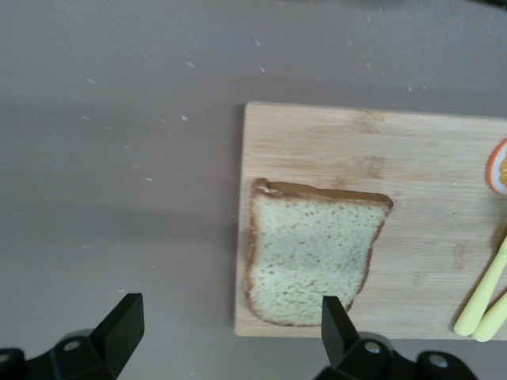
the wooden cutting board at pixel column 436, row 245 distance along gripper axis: 0.119 meters
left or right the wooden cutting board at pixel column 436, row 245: Right
